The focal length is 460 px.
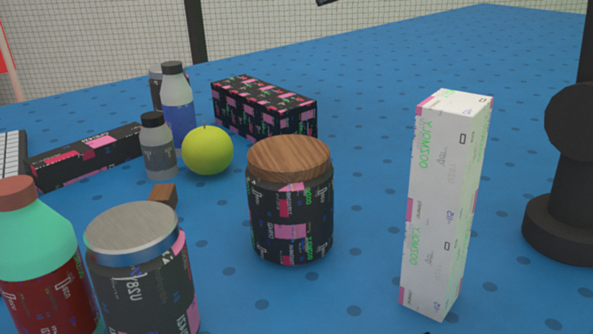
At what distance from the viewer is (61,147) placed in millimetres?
659

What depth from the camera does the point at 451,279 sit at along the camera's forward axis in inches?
15.30

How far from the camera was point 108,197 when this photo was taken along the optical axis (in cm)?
60.8

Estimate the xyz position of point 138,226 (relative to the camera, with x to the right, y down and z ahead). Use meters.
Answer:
(-0.117, 0.044, 0.342)

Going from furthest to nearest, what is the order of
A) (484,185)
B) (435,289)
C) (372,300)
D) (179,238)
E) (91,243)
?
1. (484,185)
2. (372,300)
3. (435,289)
4. (179,238)
5. (91,243)

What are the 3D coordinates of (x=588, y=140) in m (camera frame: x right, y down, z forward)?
(0.258, -0.024, 0.409)

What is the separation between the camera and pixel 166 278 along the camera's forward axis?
1.115 feet

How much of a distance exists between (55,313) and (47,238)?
62 millimetres

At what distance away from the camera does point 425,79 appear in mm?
1003

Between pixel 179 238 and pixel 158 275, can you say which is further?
pixel 179 238

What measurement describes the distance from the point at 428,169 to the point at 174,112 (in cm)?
43.3

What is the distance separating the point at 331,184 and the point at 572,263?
0.25 metres

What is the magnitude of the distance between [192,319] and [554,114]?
0.37 metres

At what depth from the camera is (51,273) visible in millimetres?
339

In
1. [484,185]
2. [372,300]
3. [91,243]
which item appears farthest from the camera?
[484,185]

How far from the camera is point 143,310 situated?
340mm

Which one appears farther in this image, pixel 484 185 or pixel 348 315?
pixel 484 185

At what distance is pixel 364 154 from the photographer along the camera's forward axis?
0.69 m

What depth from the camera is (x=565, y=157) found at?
0.45 m

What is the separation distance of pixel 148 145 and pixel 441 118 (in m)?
0.42

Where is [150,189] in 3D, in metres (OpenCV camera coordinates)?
(-0.197, 0.030, 0.624)

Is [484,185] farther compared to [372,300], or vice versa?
[484,185]

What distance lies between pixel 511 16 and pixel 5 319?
166.4 centimetres
